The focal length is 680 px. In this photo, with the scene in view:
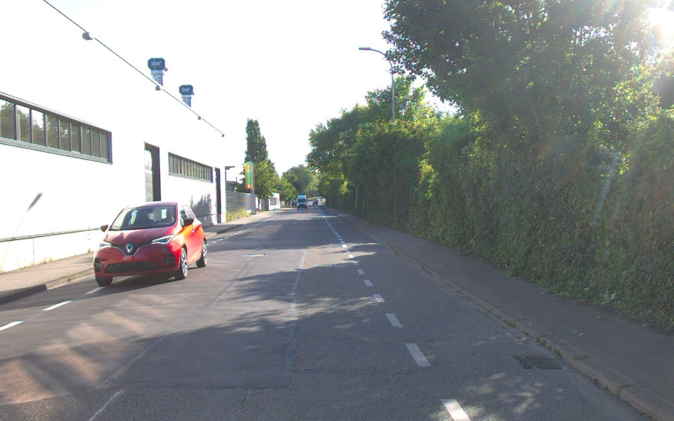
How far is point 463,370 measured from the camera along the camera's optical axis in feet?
20.4

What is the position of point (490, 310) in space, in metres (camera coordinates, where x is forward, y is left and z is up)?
(9.62, -2.20, -1.37)

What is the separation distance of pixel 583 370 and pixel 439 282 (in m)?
6.57

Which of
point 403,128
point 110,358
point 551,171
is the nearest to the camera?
point 110,358

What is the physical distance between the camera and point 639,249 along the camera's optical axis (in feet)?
29.1

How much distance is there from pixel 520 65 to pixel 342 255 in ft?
25.1

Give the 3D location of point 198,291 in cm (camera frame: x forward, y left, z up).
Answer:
(1153, 234, -131)

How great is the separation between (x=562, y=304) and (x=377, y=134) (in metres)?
23.0

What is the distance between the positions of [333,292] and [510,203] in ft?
15.1

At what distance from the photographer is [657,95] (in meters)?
15.5

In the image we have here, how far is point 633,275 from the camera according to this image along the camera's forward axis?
893cm

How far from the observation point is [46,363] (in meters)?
6.71

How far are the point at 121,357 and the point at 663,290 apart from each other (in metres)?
6.24

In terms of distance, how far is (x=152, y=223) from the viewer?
624 inches

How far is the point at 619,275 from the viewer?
923cm

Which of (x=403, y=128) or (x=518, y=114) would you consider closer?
(x=518, y=114)

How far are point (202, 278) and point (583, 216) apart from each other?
7.35 metres

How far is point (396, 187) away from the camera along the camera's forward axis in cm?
3248

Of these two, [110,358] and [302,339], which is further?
[302,339]

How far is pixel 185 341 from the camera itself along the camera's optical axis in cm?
734

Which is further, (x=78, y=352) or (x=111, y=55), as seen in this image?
(x=111, y=55)

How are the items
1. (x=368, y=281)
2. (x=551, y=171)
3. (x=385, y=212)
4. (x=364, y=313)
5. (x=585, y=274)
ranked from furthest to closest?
1. (x=385, y=212)
2. (x=368, y=281)
3. (x=551, y=171)
4. (x=585, y=274)
5. (x=364, y=313)

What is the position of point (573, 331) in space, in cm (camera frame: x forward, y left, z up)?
(760, -268, -131)
